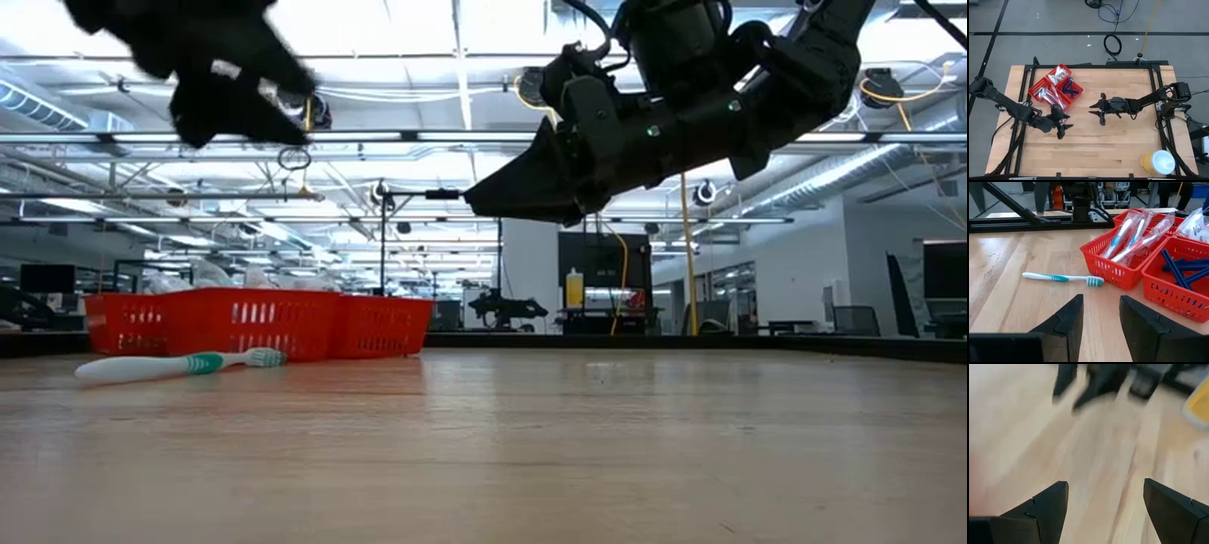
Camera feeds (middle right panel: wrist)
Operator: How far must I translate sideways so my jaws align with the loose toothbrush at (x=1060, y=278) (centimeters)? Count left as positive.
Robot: 5.7
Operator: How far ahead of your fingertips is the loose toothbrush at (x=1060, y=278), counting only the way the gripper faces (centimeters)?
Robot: 18.4
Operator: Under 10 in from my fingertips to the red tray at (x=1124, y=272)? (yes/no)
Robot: yes
